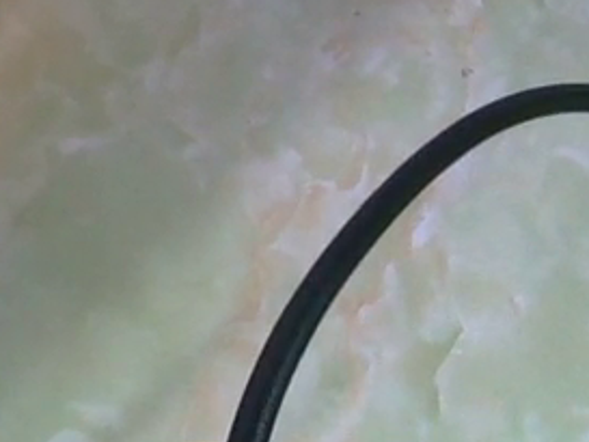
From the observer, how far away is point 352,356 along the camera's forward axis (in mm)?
248

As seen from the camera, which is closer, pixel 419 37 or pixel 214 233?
pixel 214 233

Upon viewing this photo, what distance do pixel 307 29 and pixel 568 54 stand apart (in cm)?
9.7

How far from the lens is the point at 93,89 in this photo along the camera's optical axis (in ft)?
0.83

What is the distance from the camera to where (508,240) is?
0.904 ft

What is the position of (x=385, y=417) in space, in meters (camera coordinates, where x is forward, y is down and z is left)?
(0.245, 0.055, -0.025)

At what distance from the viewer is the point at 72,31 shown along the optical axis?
0.26m

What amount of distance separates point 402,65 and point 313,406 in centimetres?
11.8

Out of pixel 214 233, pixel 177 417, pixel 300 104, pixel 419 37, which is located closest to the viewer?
pixel 177 417

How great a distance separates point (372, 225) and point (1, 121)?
0.19 m

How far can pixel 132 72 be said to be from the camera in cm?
25.8

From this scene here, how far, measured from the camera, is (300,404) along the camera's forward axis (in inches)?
9.42

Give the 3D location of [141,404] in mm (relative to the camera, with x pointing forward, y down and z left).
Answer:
(227, 49, 41)

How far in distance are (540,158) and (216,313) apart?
0.12 metres

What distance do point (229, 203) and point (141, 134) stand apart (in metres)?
0.03

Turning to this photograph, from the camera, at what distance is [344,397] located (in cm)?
24.3

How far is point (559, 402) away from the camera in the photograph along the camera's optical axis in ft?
0.86

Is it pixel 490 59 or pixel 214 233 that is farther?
pixel 490 59

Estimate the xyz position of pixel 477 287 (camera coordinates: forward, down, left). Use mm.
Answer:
(267, 20, -55)

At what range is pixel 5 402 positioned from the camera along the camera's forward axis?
217 millimetres

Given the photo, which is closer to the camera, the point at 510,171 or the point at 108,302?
the point at 108,302

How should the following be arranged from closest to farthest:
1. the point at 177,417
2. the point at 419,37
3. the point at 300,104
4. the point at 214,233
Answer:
the point at 177,417 < the point at 214,233 < the point at 300,104 < the point at 419,37

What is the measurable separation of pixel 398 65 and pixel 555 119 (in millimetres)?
58
